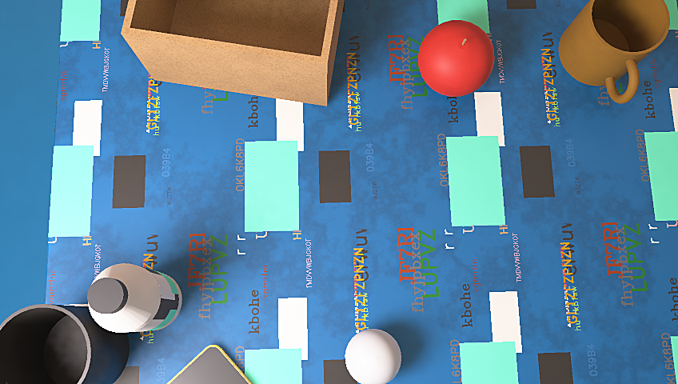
the surface at 177,316 distance from the ball at 372,357 (millimetres): 214
the bottle at 133,299 distance from the mug at 619,32 (millimetres): 610
the surface at 503,271 distance from the surface at 512,271 (millimetres): 10
